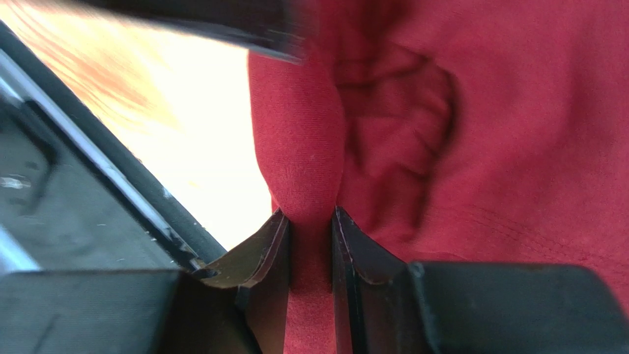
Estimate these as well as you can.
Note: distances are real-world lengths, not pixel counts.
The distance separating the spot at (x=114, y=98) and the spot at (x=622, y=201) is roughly 27 cm.
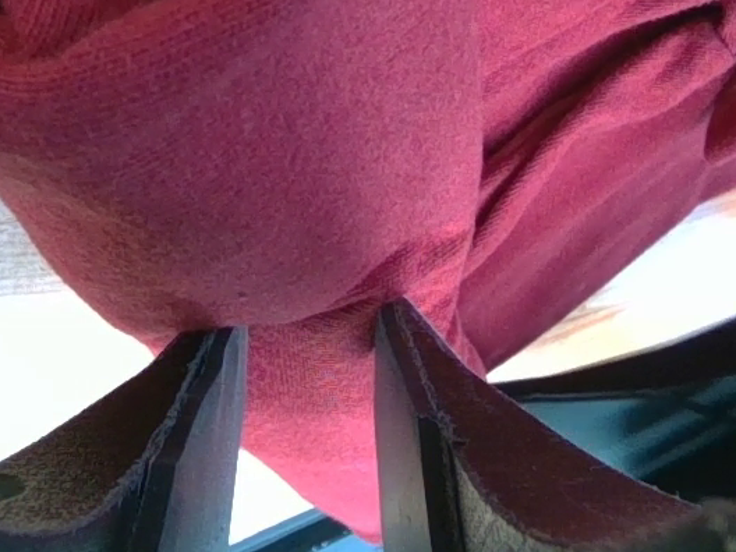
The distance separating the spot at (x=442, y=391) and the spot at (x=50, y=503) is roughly 5 cm.
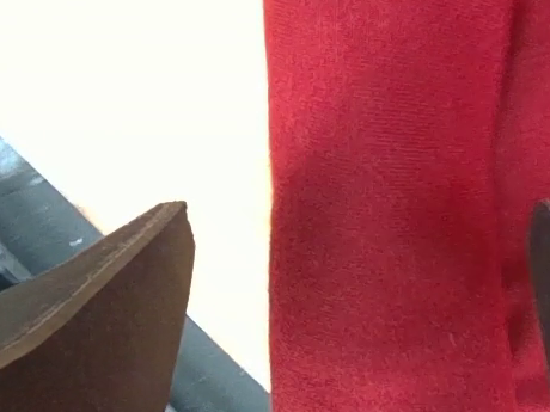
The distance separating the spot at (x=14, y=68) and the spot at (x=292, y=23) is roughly 9 cm.
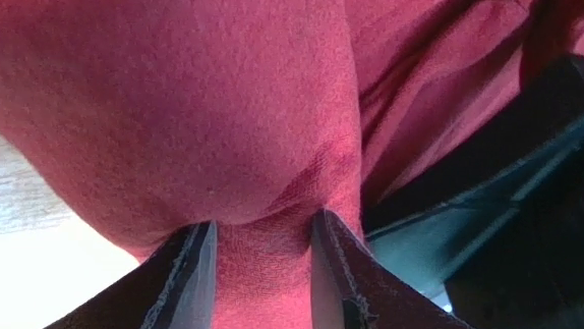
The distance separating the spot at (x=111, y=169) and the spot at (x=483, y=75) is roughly 13 cm.
